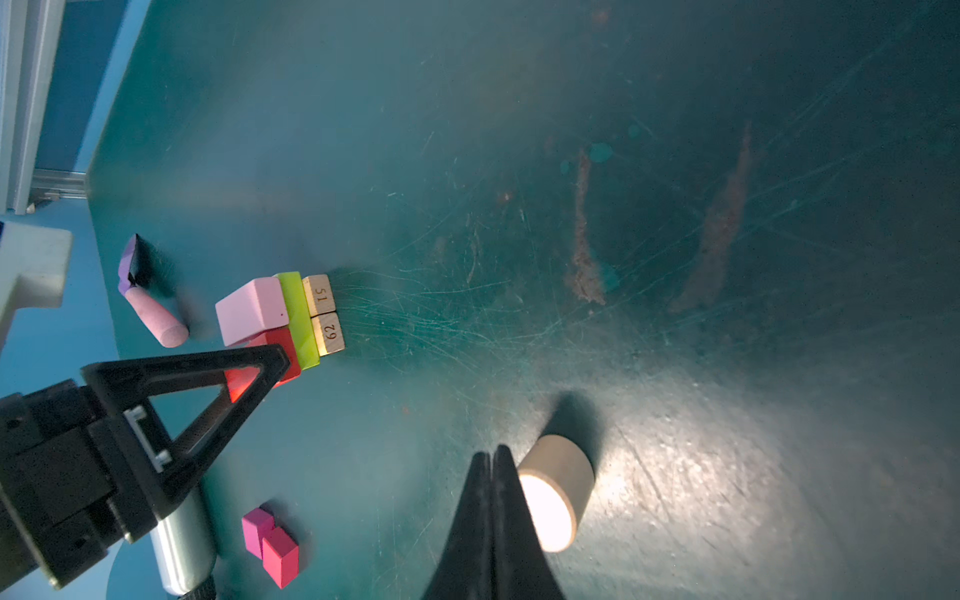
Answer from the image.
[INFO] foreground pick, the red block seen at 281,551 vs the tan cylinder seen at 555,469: tan cylinder
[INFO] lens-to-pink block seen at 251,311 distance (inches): 8.2
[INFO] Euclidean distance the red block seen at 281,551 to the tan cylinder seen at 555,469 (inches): 11.7
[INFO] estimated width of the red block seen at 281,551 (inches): 1.7
